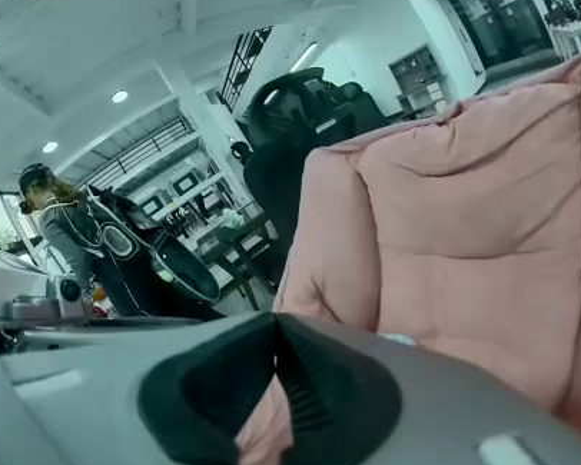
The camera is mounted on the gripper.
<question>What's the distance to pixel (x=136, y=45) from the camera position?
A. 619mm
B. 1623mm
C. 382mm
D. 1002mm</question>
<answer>B</answer>
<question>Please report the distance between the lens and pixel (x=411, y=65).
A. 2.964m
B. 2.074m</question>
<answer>A</answer>
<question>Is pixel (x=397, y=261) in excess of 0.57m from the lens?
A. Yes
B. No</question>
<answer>B</answer>
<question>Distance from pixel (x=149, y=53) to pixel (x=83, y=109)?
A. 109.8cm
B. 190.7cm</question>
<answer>A</answer>
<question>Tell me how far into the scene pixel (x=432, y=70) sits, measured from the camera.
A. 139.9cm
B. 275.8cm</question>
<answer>B</answer>
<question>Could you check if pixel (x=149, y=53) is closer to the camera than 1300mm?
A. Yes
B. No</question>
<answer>B</answer>
